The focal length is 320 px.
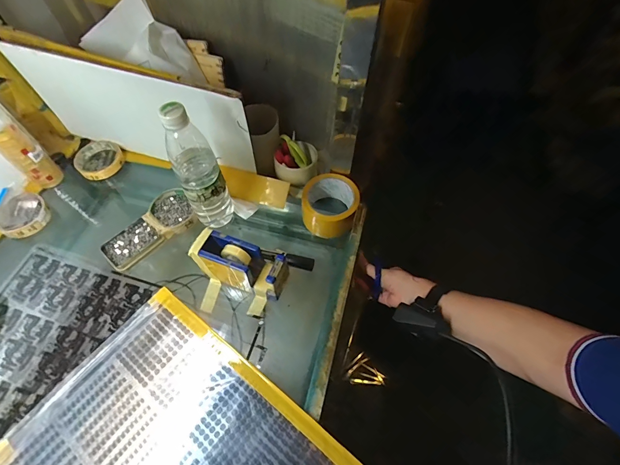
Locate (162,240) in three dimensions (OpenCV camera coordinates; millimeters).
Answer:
(-256, 14, 562)

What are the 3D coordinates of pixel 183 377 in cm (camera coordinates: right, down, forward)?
(-17.6, 20.2, 45.3)

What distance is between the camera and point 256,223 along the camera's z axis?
30.41 inches

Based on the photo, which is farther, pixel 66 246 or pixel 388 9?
pixel 66 246

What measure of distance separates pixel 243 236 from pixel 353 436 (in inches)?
35.48

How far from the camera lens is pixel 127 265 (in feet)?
1.740

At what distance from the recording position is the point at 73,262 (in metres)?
0.547

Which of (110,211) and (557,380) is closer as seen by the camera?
(557,380)

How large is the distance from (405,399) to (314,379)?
84.4 centimetres

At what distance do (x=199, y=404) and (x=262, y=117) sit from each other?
1.663ft

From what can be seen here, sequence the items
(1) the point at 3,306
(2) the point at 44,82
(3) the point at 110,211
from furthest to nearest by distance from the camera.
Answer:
(3) the point at 110,211 → (2) the point at 44,82 → (1) the point at 3,306

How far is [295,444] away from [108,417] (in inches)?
9.80

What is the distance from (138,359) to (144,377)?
0.094ft

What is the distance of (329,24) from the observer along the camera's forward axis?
44.0 cm

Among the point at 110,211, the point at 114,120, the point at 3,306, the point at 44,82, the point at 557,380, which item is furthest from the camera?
the point at 110,211

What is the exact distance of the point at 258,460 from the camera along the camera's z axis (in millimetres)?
405

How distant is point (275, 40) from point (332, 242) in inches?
16.74

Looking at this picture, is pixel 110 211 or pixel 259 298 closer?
pixel 259 298

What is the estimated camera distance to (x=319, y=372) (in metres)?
0.465

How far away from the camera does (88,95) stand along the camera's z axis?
1.961ft

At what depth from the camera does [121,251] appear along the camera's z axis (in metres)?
0.548

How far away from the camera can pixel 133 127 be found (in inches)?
26.58

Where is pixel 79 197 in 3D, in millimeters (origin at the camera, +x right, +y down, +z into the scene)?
(-543, -82, 766)
